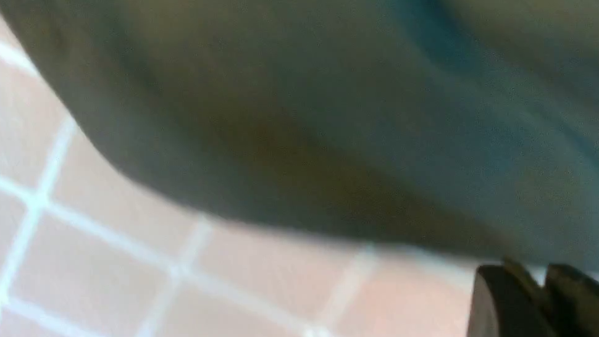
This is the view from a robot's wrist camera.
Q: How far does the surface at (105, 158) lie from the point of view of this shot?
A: The depth is 6.6 inches.
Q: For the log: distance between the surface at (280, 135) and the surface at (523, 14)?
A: Close to 2.7 inches.
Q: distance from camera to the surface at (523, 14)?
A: I'd estimate 5.4 inches.
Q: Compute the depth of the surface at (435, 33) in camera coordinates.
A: The surface at (435, 33) sits about 5.5 inches away.
